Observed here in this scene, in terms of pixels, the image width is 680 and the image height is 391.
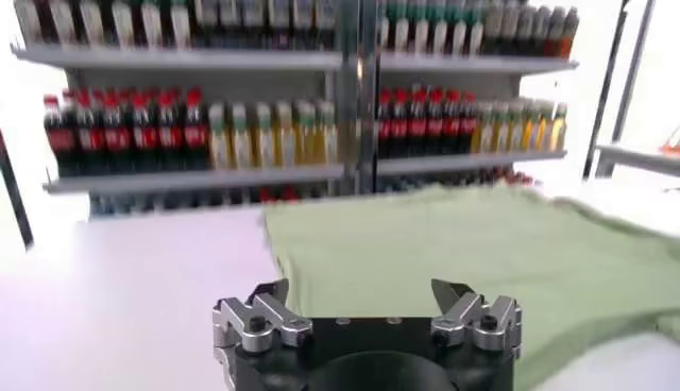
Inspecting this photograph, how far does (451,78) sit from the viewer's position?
121.4cm

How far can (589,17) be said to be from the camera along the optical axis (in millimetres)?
1755

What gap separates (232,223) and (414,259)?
0.751 feet

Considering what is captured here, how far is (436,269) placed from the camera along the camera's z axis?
368mm

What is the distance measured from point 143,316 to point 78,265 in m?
0.124

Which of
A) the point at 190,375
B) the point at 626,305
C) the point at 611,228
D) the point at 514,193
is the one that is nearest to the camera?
the point at 190,375

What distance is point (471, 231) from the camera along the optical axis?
0.443m

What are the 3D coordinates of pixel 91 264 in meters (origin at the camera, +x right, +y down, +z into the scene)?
(-0.256, 0.065, 0.358)

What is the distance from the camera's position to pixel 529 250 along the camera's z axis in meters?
0.407

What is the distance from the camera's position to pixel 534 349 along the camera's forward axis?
273 mm

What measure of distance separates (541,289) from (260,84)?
0.901 metres

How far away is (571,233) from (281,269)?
37.0cm

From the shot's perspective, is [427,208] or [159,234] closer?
[159,234]

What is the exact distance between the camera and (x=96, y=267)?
352mm

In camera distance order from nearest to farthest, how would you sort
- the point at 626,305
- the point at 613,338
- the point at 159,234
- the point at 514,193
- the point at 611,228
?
1. the point at 613,338
2. the point at 626,305
3. the point at 159,234
4. the point at 611,228
5. the point at 514,193

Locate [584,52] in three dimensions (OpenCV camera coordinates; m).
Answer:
(1.288, -0.780, 1.825)

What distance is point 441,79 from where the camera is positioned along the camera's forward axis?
120.2cm

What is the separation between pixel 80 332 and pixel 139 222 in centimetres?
18.6

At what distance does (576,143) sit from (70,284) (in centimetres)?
236.8

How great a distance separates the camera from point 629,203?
1.769 feet

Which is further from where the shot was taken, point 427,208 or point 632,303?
point 427,208

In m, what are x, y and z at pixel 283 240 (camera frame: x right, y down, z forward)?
(-0.066, 0.046, 0.409)

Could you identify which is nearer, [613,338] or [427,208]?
[613,338]
